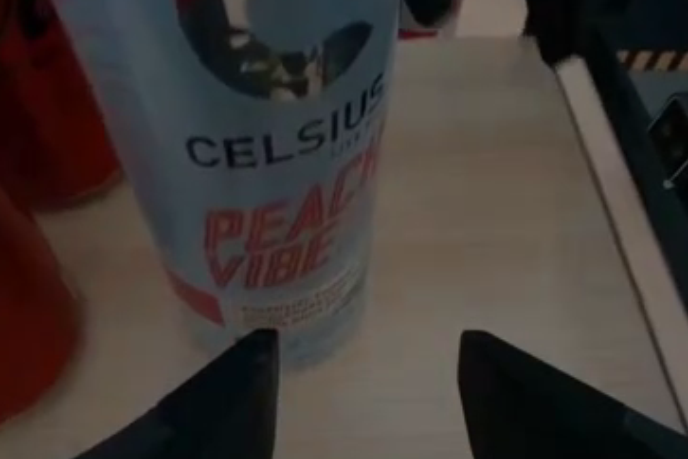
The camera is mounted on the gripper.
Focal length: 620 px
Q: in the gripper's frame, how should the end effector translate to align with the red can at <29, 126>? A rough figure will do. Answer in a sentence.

The offset is 0.10 m left and 0.03 m up.

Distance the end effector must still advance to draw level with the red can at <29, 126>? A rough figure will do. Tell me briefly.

Still 0.09 m.

